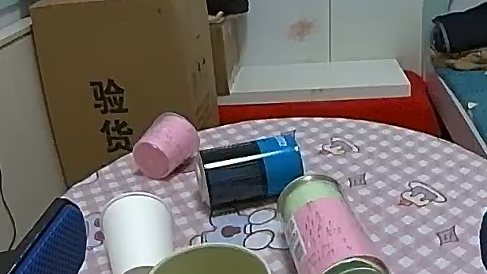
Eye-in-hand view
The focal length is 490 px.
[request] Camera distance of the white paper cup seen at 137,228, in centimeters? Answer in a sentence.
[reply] The white paper cup seen at 137,228 is at a depth of 40.2 cm.
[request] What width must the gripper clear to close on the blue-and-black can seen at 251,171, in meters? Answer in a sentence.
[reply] For the blue-and-black can seen at 251,171, the width is 0.068 m.
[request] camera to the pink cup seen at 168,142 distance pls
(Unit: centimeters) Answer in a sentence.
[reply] From where the picture was taken, the pink cup seen at 168,142 is about 59.3 cm away.
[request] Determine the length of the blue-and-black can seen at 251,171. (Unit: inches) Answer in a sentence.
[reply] In real life, the blue-and-black can seen at 251,171 is about 4.5 in long.
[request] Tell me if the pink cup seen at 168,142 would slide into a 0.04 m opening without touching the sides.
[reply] No.
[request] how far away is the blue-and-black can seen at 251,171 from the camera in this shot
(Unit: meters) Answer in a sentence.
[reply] From the lens, the blue-and-black can seen at 251,171 is about 0.513 m away.
